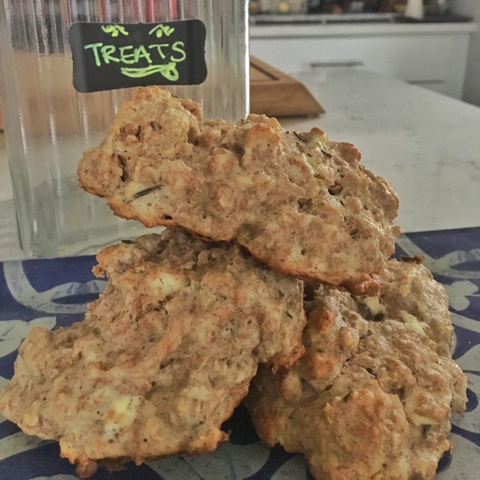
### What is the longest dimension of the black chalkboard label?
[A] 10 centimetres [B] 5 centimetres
B

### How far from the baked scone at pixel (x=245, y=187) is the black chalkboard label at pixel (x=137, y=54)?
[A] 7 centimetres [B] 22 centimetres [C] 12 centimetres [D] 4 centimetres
C

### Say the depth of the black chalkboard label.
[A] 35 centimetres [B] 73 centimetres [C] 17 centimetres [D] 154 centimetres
A

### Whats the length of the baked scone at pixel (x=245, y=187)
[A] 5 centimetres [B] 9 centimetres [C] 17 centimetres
B

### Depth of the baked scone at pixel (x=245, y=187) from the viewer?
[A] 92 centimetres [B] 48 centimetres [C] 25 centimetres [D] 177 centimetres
C

